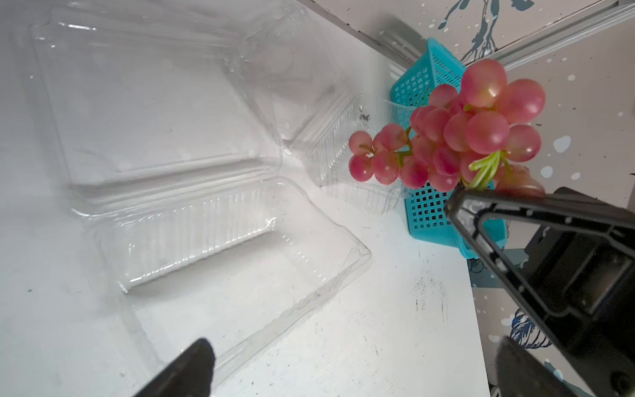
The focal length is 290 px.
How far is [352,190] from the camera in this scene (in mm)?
426

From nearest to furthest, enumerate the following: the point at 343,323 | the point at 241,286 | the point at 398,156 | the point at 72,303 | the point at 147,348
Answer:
1. the point at 398,156
2. the point at 72,303
3. the point at 147,348
4. the point at 241,286
5. the point at 343,323

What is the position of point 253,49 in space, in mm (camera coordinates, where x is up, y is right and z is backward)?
(165, -73, -346)

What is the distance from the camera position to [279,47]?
37.4 cm

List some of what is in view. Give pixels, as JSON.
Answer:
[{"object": "open clear container", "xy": [210, 225]}]

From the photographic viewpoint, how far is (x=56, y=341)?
0.687ft

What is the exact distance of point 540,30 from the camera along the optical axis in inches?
22.38

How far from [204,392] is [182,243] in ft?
0.611

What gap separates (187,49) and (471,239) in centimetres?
30.0

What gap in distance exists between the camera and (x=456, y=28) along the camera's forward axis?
1.842 feet

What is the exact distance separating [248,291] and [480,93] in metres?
0.260

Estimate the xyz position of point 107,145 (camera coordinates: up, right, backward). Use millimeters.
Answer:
(39, -159, -242)

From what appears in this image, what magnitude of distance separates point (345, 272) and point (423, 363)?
23.2 centimetres

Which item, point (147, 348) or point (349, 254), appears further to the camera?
point (349, 254)

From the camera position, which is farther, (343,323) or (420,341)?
(420,341)

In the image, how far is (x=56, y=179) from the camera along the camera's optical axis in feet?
0.724

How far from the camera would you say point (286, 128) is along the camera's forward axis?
0.361 metres

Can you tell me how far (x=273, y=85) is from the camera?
357mm
